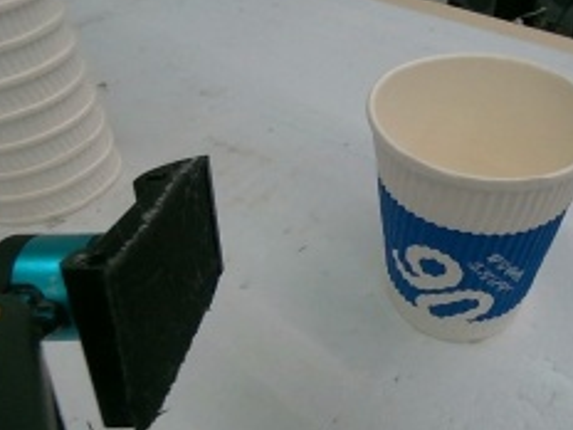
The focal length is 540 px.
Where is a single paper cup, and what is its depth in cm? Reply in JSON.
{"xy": [485, 201], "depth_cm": 15.4}
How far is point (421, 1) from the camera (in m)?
0.492
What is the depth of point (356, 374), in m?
0.205
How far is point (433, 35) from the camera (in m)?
0.436
